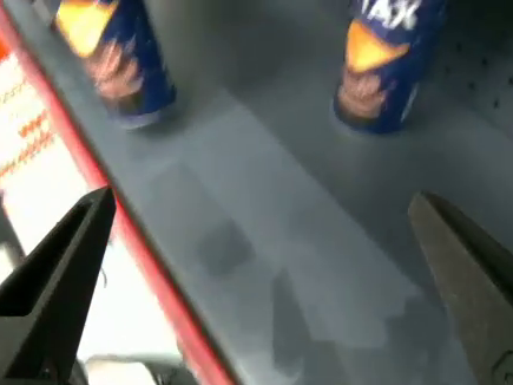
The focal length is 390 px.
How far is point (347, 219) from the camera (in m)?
0.303
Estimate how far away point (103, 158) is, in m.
0.356
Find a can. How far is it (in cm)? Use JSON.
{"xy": [395, 25], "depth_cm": 22.8}
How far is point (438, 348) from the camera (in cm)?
25.4
